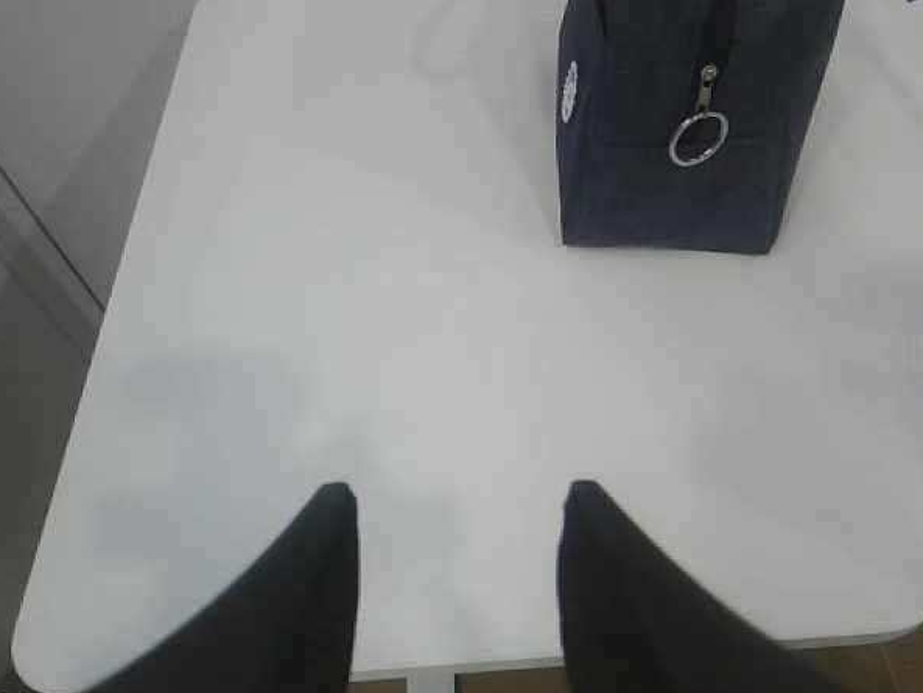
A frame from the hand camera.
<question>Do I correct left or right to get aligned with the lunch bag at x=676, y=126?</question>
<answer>right</answer>
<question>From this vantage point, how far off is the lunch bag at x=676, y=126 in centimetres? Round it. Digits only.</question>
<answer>38</answer>
